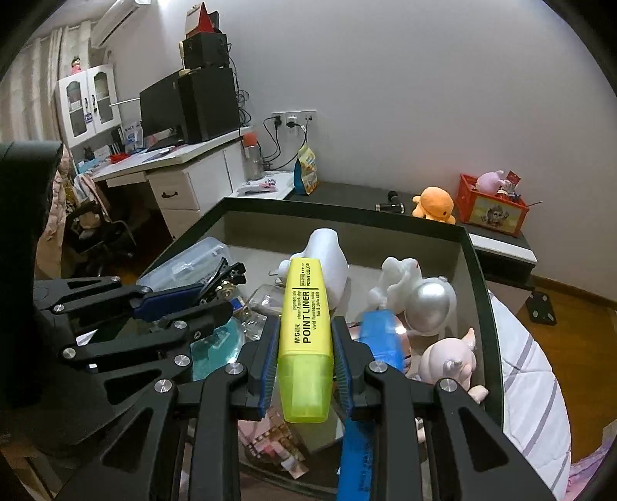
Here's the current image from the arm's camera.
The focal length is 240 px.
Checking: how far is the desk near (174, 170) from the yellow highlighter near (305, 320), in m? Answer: 0.993 meters
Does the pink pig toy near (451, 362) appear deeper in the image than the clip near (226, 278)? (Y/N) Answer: N
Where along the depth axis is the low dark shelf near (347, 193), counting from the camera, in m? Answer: 1.098 meters
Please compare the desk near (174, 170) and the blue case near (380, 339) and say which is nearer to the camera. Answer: the blue case
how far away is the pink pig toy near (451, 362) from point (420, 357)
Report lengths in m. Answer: 0.056 meters
